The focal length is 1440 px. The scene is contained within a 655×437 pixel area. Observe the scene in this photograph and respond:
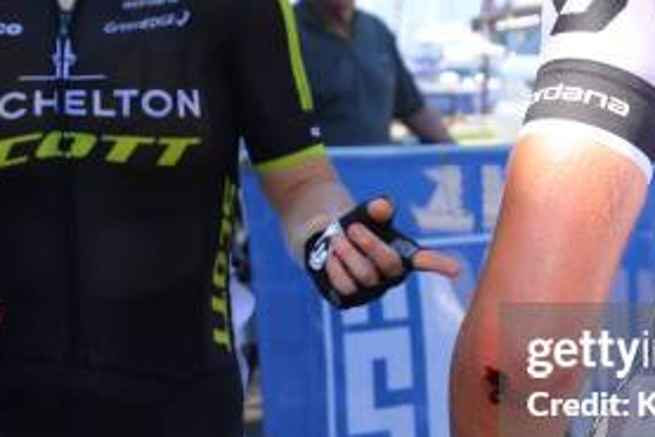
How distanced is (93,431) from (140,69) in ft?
2.14

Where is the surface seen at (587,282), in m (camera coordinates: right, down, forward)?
(0.28, 0.07, 1.53)

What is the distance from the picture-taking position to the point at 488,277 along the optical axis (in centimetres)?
157

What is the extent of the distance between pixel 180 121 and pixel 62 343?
0.45 meters

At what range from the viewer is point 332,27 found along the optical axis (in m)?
6.92

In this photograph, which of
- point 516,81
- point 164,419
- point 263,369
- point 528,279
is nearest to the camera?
point 528,279

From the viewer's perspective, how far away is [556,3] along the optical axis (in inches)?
62.7

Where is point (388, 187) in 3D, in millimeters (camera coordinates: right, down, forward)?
(204, -102, 4777)

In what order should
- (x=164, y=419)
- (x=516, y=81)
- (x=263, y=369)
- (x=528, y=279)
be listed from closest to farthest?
(x=528, y=279)
(x=164, y=419)
(x=263, y=369)
(x=516, y=81)

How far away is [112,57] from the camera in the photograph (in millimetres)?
2619

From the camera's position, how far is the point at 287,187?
2.71 meters

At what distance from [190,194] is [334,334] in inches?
78.8

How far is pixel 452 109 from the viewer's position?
4748cm

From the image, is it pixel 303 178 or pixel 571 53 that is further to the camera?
pixel 303 178

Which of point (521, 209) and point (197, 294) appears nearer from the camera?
point (521, 209)

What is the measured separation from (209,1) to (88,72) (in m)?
0.26

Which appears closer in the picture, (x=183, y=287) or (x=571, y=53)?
(x=571, y=53)

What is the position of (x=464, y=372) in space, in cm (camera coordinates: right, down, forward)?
(15, 17, 162)

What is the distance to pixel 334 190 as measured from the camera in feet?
8.80

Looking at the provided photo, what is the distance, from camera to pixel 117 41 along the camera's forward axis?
8.61 ft

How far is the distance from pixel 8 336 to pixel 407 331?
7.49 ft

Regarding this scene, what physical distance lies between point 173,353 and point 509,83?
15.5 m

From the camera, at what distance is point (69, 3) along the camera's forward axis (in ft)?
8.75
